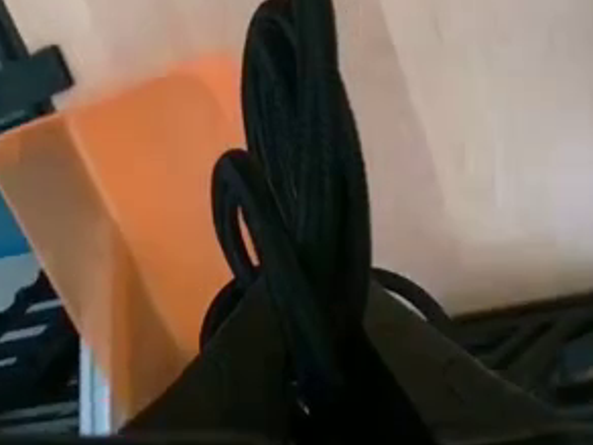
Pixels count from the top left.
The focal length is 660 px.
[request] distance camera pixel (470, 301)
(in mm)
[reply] 357 millimeters
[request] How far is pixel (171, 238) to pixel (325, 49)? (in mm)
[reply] 298 millimeters
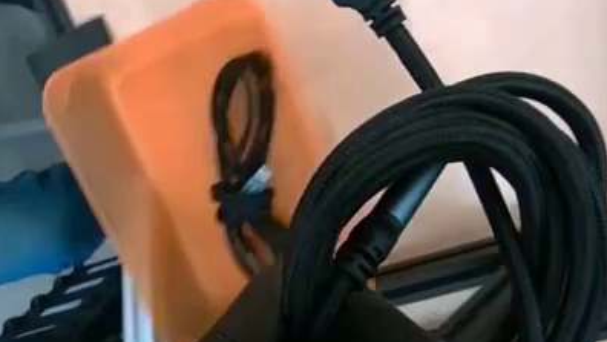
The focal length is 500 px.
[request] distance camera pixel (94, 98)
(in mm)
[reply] 289 millimeters
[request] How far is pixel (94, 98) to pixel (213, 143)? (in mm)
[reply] 77 millimeters
